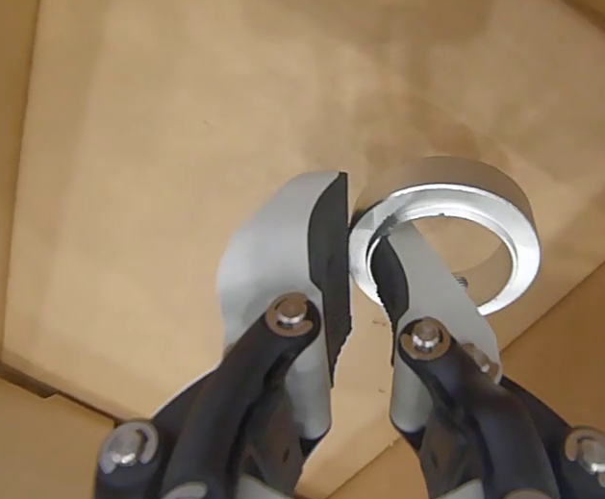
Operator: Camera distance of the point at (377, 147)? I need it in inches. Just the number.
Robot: 5.7
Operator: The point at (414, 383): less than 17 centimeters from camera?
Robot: yes
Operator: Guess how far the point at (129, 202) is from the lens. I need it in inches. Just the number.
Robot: 7.2
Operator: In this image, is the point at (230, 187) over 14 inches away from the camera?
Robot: no
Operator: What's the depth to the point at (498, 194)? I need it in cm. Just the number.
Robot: 10.0
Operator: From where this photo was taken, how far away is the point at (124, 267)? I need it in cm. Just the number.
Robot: 20.5
